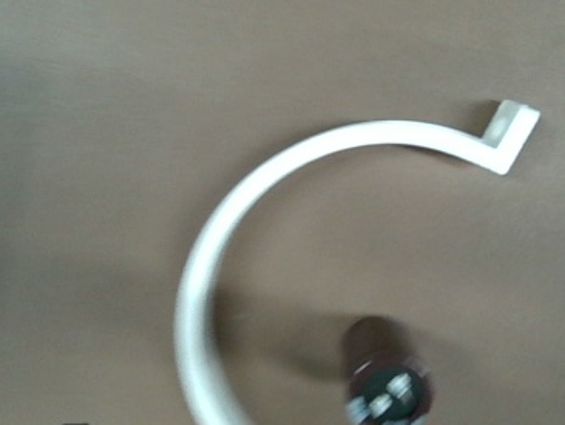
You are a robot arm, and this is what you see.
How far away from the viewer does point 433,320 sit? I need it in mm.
About 240 mm.
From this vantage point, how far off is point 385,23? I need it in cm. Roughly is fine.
23 cm from the camera.
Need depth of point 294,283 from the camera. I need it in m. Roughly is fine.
Somewhere near 0.24 m.
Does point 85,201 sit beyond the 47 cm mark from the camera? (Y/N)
N
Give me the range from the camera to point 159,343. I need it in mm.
248 mm, roughly.
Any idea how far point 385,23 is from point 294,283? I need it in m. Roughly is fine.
It's about 0.11 m.
